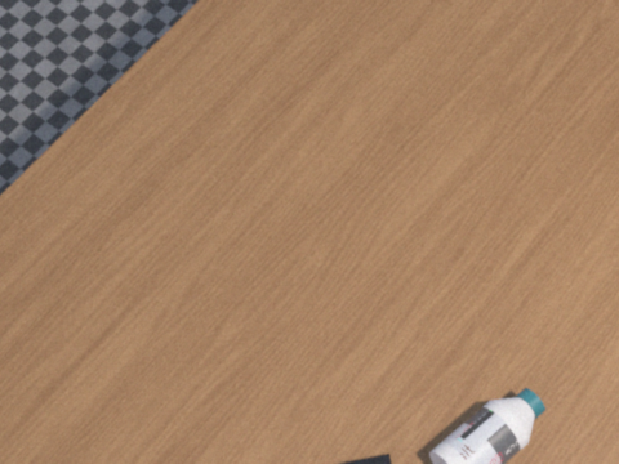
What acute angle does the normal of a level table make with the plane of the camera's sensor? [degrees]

64

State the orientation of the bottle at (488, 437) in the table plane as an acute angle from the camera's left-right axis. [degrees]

40

